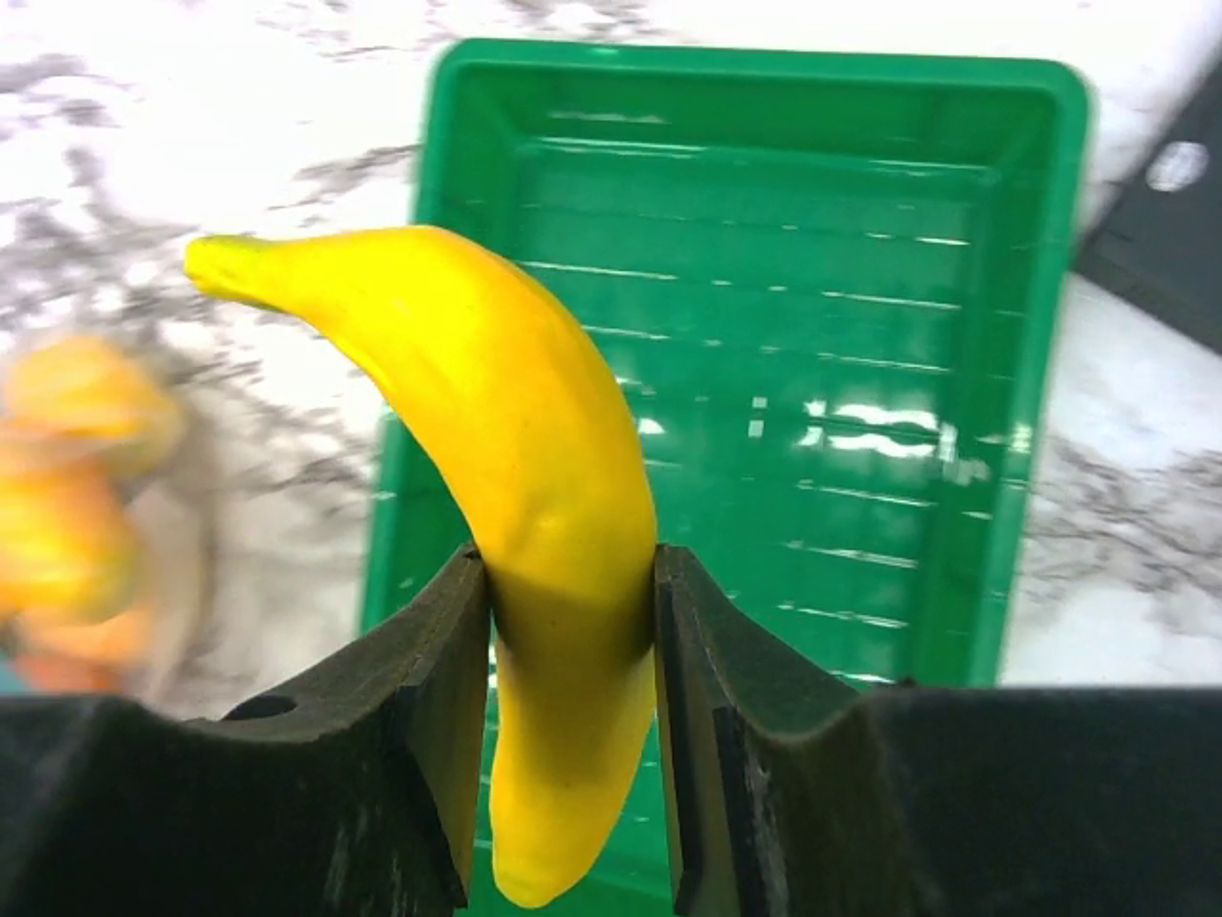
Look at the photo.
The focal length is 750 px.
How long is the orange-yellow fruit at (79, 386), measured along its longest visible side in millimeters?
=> Approximately 88 mm.
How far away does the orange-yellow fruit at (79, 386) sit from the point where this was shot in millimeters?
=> Approximately 338 mm.
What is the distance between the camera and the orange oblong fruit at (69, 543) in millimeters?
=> Approximately 277 mm.
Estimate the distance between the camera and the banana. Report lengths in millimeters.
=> Approximately 120 mm.
